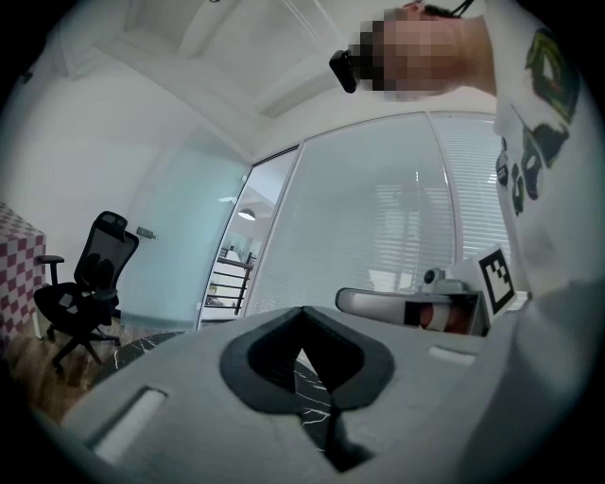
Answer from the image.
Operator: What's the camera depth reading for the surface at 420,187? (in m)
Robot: 0.59
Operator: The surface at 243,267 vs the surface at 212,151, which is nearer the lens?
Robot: surface at 212,151
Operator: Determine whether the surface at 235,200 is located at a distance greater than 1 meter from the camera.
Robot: yes
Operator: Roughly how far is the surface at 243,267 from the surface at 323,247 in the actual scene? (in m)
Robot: 2.01
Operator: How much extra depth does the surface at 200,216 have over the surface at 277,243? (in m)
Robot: 0.46
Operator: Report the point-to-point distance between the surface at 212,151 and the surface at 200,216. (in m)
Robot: 0.85
